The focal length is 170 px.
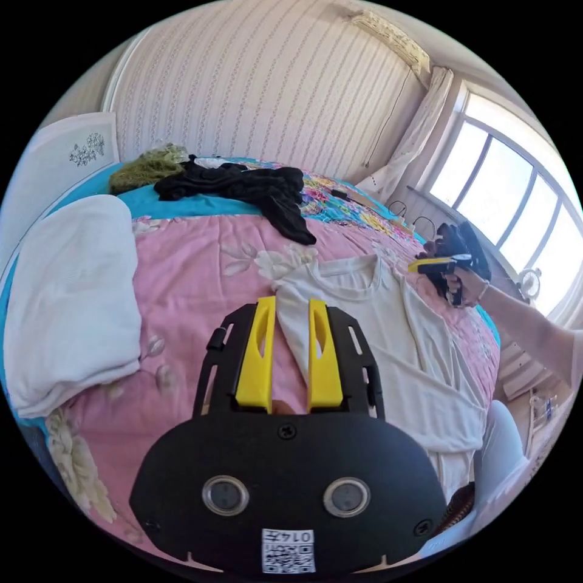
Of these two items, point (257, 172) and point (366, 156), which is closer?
point (257, 172)

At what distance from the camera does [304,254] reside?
15.44 inches

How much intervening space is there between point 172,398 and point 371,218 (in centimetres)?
110.1

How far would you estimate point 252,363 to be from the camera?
74 millimetres

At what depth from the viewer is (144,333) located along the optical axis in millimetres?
170

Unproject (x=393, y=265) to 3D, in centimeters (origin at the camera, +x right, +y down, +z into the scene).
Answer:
(34.7, -11.0, 52.2)

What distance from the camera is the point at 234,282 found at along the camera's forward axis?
0.899 ft

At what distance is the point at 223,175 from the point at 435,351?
3.038 feet

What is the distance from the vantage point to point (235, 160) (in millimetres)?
1017

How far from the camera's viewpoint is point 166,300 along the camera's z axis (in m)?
0.211

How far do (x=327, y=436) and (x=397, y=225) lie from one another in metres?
1.348

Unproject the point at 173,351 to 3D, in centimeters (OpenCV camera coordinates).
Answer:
(-14.6, 6.6, 17.3)

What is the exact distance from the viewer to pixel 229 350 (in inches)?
3.13

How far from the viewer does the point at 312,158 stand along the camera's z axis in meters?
1.353

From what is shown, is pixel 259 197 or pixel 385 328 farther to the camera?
pixel 259 197

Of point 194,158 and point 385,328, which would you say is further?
point 194,158

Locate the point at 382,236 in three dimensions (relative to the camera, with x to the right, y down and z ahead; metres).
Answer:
(0.424, -0.287, 0.710)

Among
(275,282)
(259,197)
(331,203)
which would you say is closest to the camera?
(275,282)

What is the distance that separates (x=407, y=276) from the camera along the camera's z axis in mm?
512

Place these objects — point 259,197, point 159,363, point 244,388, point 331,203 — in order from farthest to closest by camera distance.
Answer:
point 331,203
point 259,197
point 159,363
point 244,388

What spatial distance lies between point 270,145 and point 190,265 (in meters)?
1.550

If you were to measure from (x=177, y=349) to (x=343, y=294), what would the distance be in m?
0.309

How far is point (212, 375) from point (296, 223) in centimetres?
44.2
